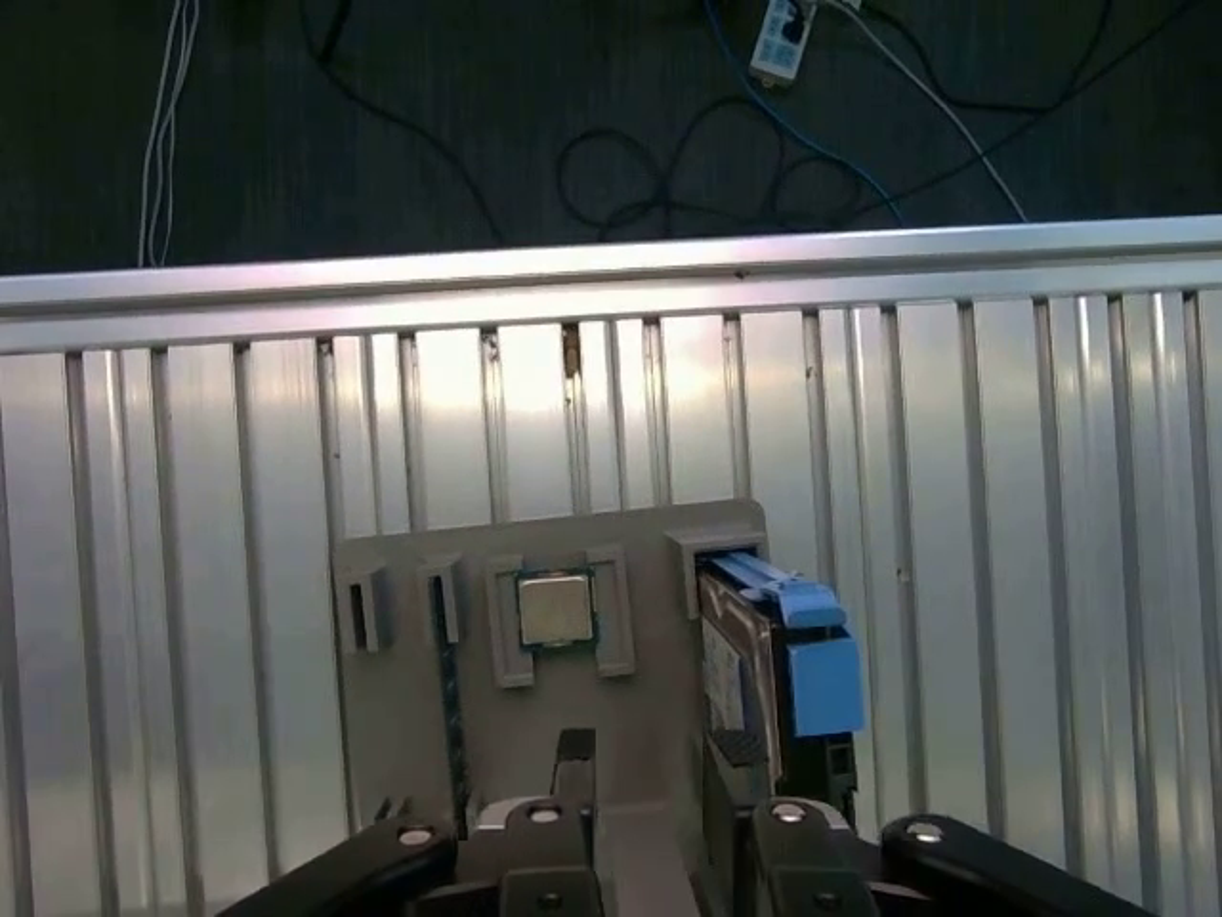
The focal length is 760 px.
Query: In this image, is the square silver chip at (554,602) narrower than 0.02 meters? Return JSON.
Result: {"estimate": false}
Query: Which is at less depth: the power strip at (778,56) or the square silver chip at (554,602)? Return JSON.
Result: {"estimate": "square silver chip"}
